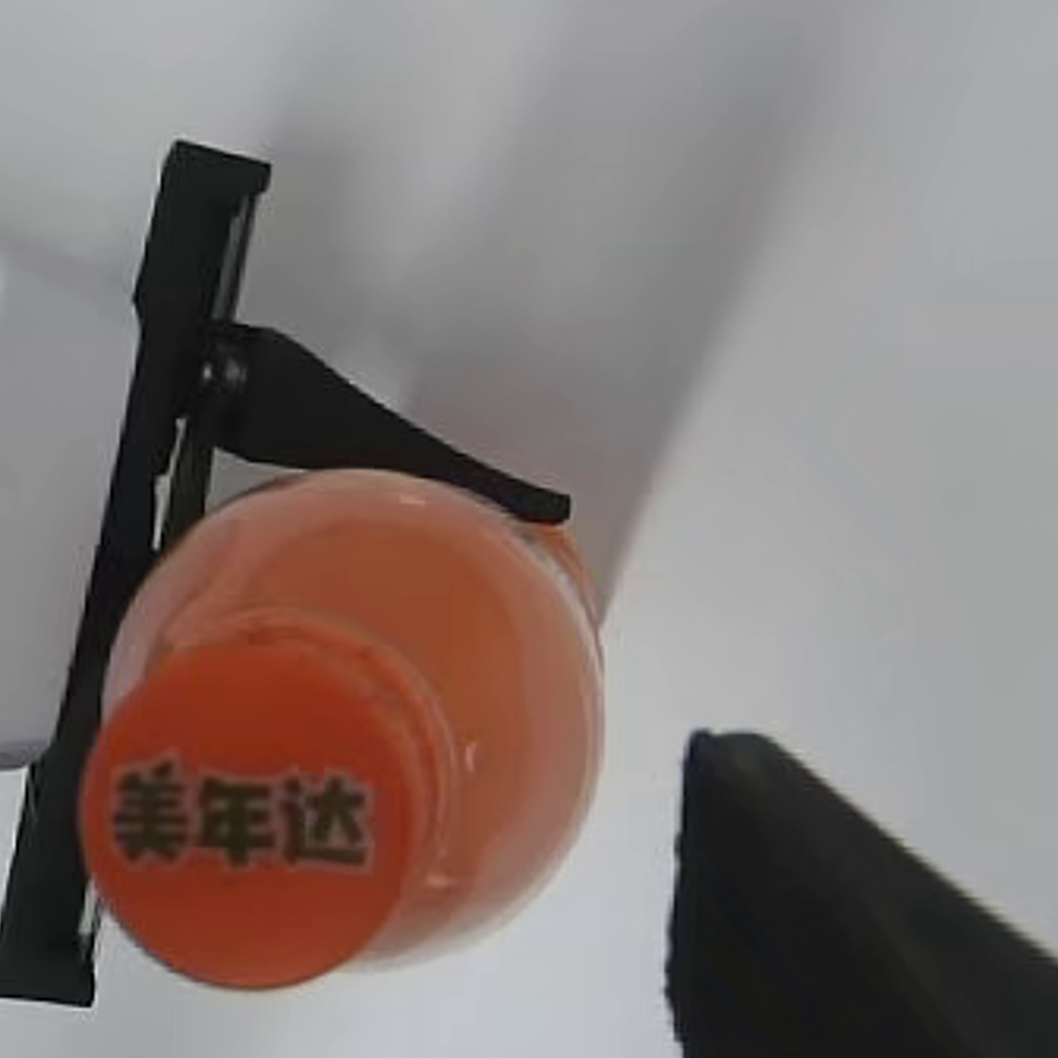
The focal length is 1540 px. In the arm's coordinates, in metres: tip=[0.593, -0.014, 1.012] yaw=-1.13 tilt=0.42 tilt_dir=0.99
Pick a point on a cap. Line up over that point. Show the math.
Cap: pixel (244, 810)
Spot straight below the gripper: (305, 842)
Error right in the image: about -0.005 m
Error up in the image: about 0.002 m
Image right, in the arm's axes = (cos(yaw), sin(yaw)) = (cos(-1.13), sin(-1.13)) = (0.427, -0.904)
Image up, in the arm's axes = (-sin(yaw), cos(yaw)) = (0.904, 0.427)
Move = error right * image right + error up * image up = -0.005 * (0.427, -0.904) + 0.002 * (0.904, 0.427) = (0.000, 0.005) m
Goal = tip + move = (0.593, -0.014) + (0.000, 0.005) = (0.593, -0.009) m
Length of the move = sqrt(0.000^2 + 0.005^2) = 0.005 m
Lined up to begin with (within 0.02 m)? 0.005 < 0.02, so yes
